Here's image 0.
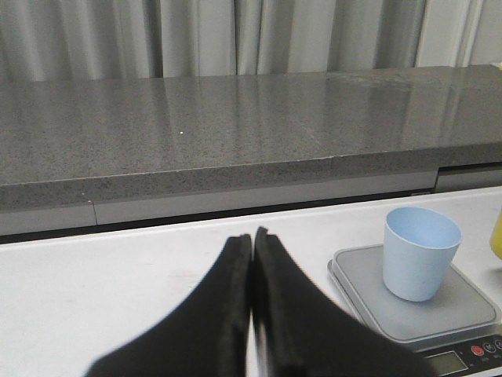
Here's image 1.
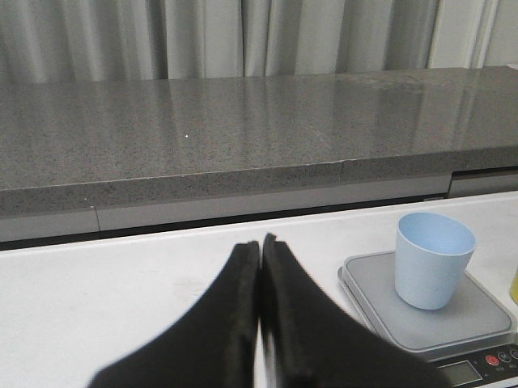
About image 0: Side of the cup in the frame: right.
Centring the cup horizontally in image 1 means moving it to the left.
